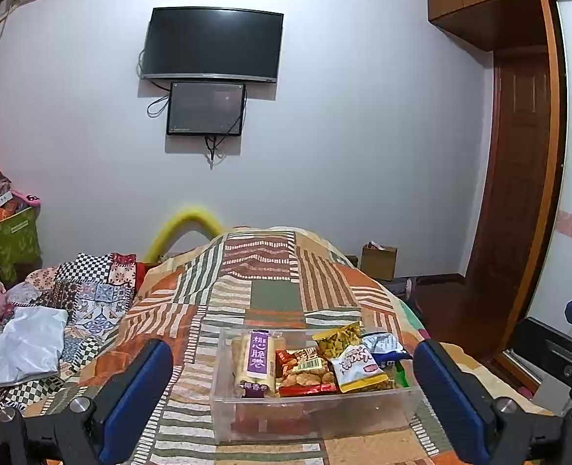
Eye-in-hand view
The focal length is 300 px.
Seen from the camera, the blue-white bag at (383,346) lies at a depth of 366mm.
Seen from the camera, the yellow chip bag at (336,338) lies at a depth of 330mm.
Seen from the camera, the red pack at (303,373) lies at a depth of 308mm.
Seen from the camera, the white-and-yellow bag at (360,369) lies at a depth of 305mm.
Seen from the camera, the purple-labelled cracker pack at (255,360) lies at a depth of 324mm.
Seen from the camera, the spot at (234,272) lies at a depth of 688mm.
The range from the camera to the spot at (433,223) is 2088mm.
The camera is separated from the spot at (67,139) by 1321mm.
